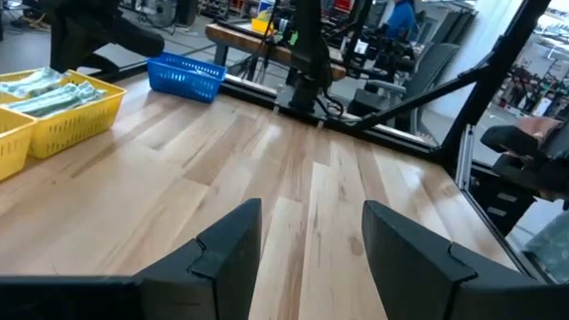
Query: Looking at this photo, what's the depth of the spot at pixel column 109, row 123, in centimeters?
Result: Close to 45.6 cm.
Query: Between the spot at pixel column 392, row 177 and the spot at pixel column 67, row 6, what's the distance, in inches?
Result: approx 21.9 in
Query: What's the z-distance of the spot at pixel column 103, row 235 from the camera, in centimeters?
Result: Depth: 29.4 cm.
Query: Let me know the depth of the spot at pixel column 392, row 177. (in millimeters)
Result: Approximately 613 mm.
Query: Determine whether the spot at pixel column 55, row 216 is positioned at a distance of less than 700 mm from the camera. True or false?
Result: True.
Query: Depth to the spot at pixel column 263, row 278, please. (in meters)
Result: About 0.304 m.
